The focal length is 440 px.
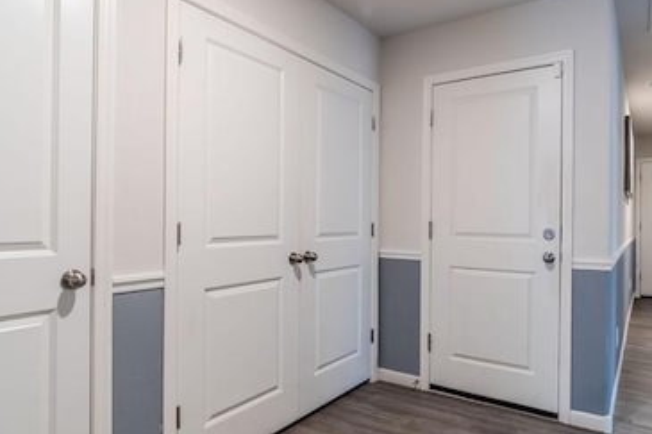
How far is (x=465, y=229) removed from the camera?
8.88 ft

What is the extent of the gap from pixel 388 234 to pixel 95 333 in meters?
1.90

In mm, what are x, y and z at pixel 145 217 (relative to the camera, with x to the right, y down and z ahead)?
(-667, -2, 1752)

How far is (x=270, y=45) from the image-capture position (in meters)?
2.24

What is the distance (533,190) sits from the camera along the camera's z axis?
2.44m

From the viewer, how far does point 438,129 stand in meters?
2.81

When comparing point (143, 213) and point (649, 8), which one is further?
point (649, 8)

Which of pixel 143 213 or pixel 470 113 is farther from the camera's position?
pixel 470 113

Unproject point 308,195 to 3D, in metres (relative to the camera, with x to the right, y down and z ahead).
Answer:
(-0.08, -0.12, 2.48)

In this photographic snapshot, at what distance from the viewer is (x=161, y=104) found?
71.0 inches

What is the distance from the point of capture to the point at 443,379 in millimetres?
2771

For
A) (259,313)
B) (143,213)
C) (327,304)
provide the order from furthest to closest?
(327,304), (259,313), (143,213)

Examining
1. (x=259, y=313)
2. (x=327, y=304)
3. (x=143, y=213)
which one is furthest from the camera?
(x=327, y=304)

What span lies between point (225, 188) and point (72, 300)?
2.46ft

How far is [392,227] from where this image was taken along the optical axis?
3014 millimetres

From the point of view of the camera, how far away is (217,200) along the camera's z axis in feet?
6.62

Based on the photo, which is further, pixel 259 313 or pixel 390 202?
pixel 390 202

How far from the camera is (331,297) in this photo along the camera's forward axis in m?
2.66

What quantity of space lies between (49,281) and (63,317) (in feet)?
0.42

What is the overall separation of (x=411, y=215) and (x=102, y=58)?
1967 millimetres

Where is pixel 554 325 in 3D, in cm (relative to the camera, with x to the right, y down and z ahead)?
(132, 62, 237)

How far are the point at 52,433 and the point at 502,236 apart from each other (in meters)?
2.29

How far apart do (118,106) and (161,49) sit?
30cm
